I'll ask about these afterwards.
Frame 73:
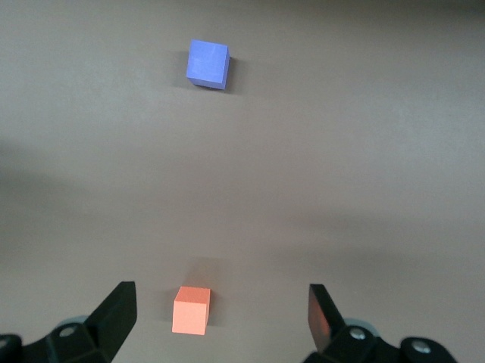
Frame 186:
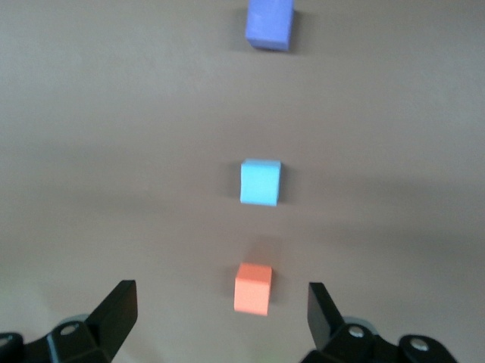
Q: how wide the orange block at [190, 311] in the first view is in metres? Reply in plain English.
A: Just about 0.067 m.
